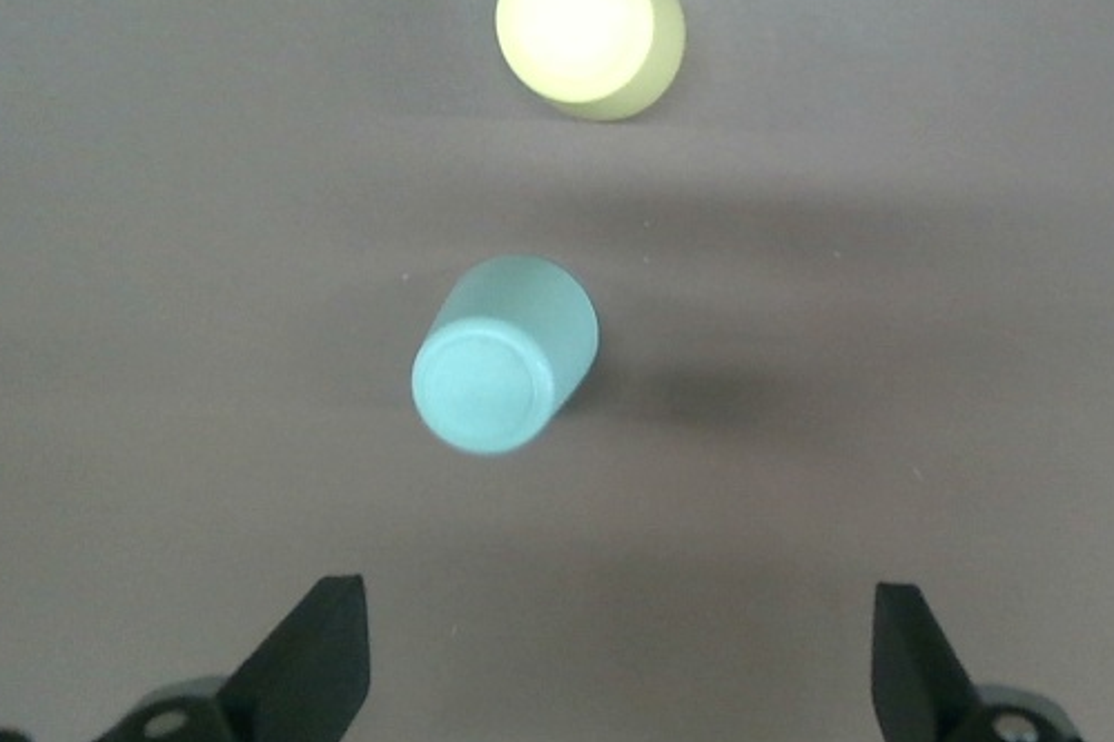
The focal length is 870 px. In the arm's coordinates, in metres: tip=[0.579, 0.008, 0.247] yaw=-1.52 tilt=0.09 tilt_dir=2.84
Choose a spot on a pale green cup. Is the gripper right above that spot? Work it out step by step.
Pale green cup: at (502, 355)
Going straight down, the gripper lands at: (672, 309)
Error right in the image ≈ -0.063 m
Error up in the image ≈ 0.001 m
Image right, in the arm's axes = (cos(yaw), sin(yaw)) = (cos(-1.52), sin(-1.52)) = (0.051, -0.999)
Image up, in the arm's axes = (-sin(yaw), cos(yaw)) = (0.999, 0.051)
Move = error right · image right + error up · image up = -0.063 · (0.051, -0.999) + 0.001 · (0.999, 0.051) = (-0.002, 0.063) m
Goal = tip + move = (0.579, 0.008) + (-0.002, 0.063) = (0.577, 0.071) m
Distance to move = √((-0.002)² + 0.063²) = 0.063 m
Lined up (within 0.02 m)? 0.063 ≥ 0.02, so no
